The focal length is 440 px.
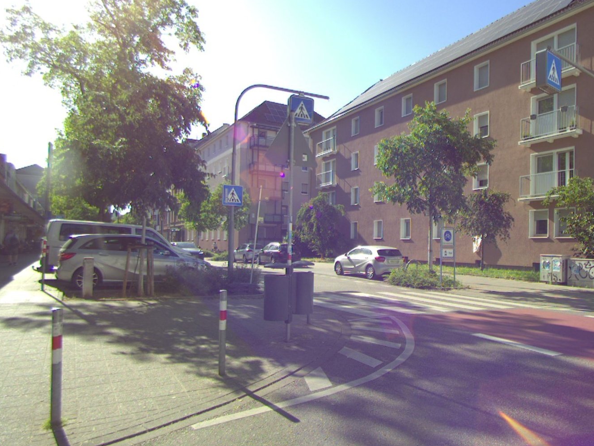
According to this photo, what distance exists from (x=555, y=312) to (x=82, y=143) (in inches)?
440

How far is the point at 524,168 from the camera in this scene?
21792mm

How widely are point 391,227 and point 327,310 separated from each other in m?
23.4

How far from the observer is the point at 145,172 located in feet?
34.0

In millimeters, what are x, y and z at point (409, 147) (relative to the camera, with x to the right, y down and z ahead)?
(4288, -2769, 16487)

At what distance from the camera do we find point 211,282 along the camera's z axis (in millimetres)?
12637

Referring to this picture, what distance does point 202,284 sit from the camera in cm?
1233

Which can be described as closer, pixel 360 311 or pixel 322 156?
pixel 360 311

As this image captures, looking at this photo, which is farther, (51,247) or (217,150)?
(217,150)

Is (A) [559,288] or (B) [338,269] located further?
(B) [338,269]

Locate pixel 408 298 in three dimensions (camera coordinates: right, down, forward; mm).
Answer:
(2880, 1864, 11040)

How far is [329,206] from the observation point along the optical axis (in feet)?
116

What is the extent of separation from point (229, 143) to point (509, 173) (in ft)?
126

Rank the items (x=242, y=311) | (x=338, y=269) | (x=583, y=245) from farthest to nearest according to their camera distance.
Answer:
(x=338, y=269) → (x=583, y=245) → (x=242, y=311)

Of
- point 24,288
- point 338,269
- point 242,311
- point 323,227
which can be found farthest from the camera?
point 323,227

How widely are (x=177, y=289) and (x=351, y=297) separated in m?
4.63

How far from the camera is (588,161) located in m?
18.8

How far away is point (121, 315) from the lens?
26.3ft

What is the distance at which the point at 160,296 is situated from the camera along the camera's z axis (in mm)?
10804

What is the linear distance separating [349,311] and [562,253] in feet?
38.9

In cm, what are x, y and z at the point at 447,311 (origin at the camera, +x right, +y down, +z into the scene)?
(319, 179, 899)

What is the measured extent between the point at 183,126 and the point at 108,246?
399 centimetres

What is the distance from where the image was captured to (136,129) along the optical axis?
10.8 meters
